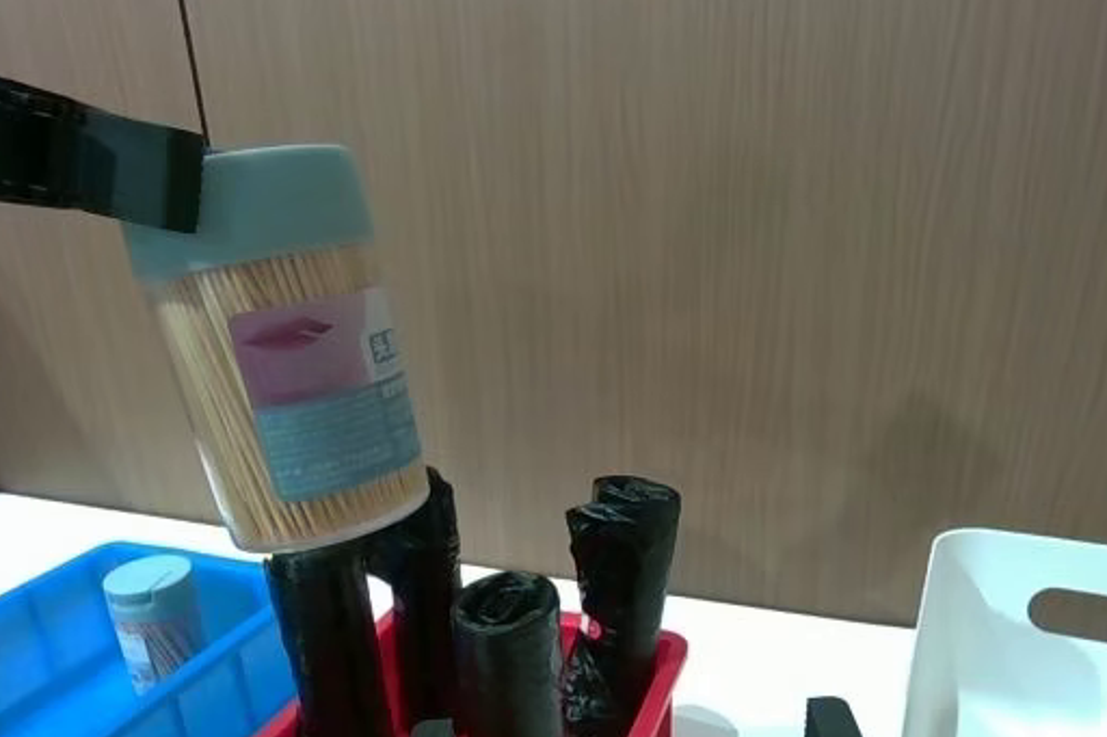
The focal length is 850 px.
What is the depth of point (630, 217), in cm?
56.5
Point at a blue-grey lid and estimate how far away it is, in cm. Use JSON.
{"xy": [277, 202], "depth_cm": 16.0}
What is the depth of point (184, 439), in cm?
75.8
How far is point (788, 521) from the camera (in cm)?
60.7
